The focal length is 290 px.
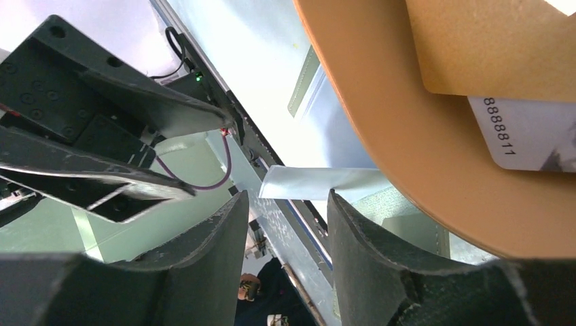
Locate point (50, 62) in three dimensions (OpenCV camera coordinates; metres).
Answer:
(-0.149, -0.062, 0.179)

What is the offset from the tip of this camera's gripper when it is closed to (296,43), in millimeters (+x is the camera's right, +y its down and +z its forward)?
(5, -89, 26)

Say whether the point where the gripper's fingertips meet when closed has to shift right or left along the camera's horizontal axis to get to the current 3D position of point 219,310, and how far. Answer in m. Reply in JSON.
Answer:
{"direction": "left", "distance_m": 0.019}

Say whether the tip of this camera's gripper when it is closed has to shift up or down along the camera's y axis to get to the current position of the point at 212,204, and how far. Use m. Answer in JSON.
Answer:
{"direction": "down", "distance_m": 0.253}

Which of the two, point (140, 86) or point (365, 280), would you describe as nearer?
point (365, 280)

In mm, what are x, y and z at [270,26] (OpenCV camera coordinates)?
(-14, -91, 195)

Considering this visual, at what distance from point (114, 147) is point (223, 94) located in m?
0.218

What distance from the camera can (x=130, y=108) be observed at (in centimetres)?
20.2

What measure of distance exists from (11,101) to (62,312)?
0.648 ft

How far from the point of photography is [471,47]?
0.204ft

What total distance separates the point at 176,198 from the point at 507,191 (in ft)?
0.517

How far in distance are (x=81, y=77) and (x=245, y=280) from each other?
97.7cm

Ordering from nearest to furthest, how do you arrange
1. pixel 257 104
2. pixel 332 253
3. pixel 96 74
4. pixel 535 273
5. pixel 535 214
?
pixel 535 273 < pixel 535 214 < pixel 332 253 < pixel 96 74 < pixel 257 104

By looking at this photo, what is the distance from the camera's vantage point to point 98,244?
1551 mm

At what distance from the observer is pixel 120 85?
0.590ft

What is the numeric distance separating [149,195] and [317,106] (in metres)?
0.119

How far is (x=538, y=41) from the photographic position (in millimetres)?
51

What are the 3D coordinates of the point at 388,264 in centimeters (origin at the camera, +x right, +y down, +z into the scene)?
(2.1, 2.1, 6.1)

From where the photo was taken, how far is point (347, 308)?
9.6 centimetres

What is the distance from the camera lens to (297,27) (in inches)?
6.55

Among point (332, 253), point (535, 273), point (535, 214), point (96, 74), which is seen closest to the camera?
point (535, 273)

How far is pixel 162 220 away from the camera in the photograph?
172.9 centimetres

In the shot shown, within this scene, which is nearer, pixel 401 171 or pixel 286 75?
pixel 401 171

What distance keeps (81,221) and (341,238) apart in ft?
5.510

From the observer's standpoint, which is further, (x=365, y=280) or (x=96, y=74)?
(x=96, y=74)

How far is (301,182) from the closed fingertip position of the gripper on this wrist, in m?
0.011

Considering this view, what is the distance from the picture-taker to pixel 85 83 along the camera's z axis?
0.631 feet
